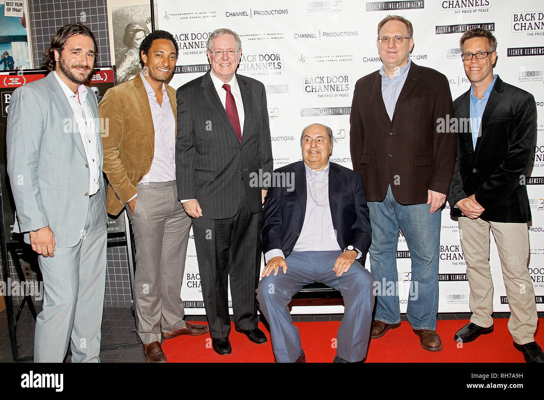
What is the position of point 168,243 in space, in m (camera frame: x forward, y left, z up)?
(3.30, 0.87, -0.36)

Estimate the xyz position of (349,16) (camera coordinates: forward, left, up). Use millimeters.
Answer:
(3570, -700, 1667)

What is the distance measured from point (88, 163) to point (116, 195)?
536 millimetres

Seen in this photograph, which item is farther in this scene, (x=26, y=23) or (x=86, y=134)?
(x=26, y=23)

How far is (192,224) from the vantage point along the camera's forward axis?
3.23 metres

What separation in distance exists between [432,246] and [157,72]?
8.41 ft

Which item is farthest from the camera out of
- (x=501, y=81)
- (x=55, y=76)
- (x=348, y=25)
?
(x=348, y=25)

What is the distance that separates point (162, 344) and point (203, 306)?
619mm

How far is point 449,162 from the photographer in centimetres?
302

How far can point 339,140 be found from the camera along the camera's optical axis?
3.75 meters

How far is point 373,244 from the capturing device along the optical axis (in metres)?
3.36

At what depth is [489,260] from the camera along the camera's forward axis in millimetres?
3545

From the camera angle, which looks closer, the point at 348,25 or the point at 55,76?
the point at 55,76

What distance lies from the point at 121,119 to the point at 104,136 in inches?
7.2

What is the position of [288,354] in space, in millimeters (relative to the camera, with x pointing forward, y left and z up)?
(2650, -111, -1038)

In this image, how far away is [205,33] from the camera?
365 cm

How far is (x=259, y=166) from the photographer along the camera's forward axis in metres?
3.25

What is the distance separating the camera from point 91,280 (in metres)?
2.74

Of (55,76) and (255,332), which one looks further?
(255,332)

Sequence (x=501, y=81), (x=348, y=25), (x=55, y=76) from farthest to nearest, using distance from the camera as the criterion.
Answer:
1. (x=348, y=25)
2. (x=501, y=81)
3. (x=55, y=76)

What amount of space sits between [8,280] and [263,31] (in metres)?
3.07

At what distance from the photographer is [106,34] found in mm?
3928
